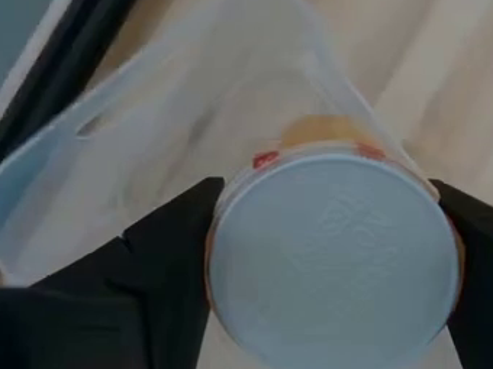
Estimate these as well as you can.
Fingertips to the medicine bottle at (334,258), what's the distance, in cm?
3.0
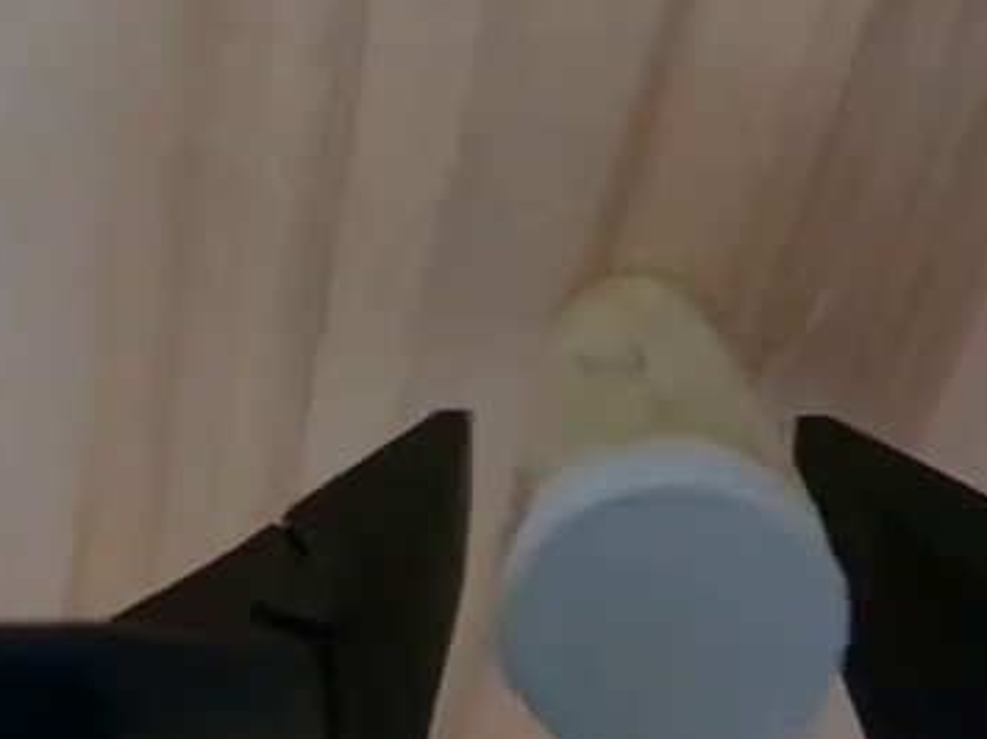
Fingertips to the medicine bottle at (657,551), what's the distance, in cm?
5.2
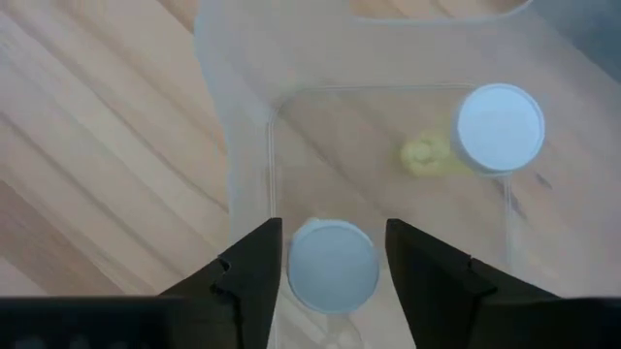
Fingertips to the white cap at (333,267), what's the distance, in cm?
2.2
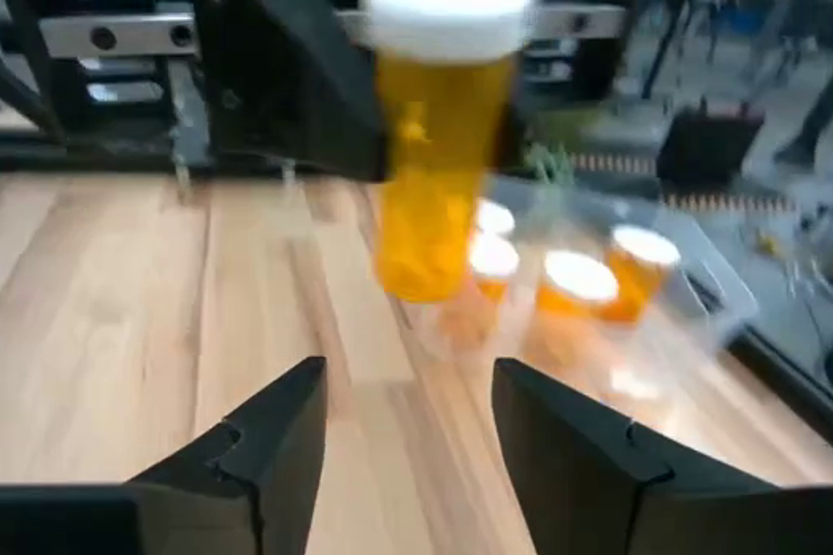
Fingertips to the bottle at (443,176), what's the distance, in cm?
4.2
